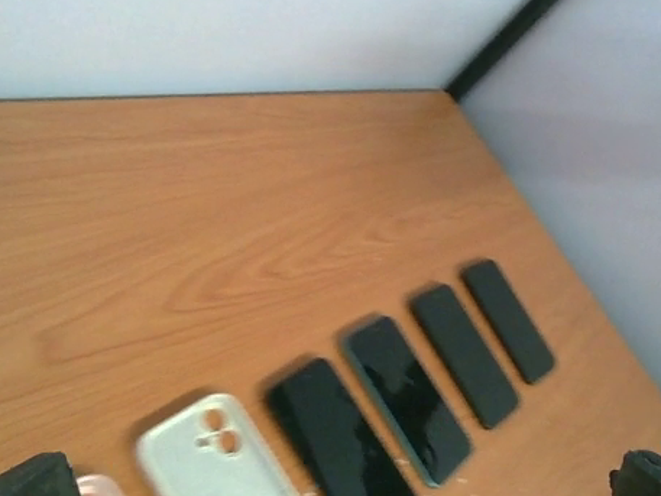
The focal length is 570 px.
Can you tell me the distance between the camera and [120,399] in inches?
14.10

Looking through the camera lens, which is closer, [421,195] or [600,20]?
[421,195]

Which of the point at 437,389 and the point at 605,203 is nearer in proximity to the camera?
the point at 437,389

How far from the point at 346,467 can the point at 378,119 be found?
45.3 centimetres

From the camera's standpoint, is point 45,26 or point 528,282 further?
point 528,282

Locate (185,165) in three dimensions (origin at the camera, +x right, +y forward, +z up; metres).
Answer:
(-0.126, 0.501, 0.072)

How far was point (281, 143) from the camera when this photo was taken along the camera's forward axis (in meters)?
0.590

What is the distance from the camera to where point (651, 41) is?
729 mm

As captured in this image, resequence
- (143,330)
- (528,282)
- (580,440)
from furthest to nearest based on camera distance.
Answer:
(528,282) > (580,440) > (143,330)

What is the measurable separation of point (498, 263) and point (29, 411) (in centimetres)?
54.0

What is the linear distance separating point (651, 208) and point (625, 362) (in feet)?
0.694

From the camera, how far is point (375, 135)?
70.1 centimetres

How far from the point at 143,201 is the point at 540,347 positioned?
1.486 feet

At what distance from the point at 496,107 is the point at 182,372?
683 mm

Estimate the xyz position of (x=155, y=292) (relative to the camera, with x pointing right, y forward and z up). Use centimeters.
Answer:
(-12.8, 41.5, -3.3)

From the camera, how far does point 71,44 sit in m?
0.431

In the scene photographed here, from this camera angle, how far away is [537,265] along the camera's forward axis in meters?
0.750

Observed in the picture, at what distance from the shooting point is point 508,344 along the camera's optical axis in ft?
1.986

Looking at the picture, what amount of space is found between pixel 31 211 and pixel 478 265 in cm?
46.1

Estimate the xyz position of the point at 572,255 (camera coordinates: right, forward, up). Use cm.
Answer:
(36.5, 85.2, -1.2)

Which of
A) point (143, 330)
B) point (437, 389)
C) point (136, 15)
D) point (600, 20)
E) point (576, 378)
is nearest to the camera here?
point (143, 330)

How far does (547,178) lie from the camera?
2.805 ft

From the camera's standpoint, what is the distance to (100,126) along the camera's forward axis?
47.1 cm
